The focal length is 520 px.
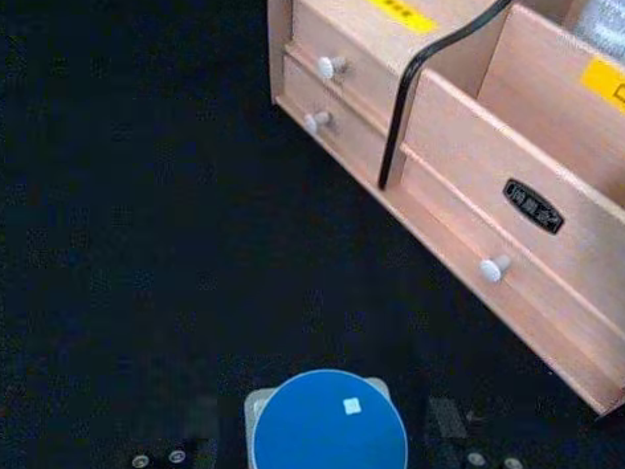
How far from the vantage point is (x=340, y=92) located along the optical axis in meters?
0.30

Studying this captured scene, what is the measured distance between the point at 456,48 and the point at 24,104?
0.28 metres

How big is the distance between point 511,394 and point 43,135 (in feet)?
1.03

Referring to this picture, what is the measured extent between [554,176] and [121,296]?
0.694 feet

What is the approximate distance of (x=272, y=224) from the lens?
0.30 m

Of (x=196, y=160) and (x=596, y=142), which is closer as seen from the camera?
(x=596, y=142)

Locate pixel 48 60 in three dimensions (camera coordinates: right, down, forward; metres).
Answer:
(-0.194, -0.128, 0.379)

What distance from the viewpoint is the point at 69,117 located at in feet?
1.13

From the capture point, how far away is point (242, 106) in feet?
1.19

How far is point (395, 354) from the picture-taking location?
25.6cm

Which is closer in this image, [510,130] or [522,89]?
[510,130]

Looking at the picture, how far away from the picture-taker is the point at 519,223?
9.40 inches

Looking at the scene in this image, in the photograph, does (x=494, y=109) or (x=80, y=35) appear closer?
(x=494, y=109)

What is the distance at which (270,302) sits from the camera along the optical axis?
27.0 cm

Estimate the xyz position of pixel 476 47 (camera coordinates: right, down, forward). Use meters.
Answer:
(0.081, -0.093, 0.263)

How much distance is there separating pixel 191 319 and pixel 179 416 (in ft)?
0.16

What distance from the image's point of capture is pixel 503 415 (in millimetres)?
241
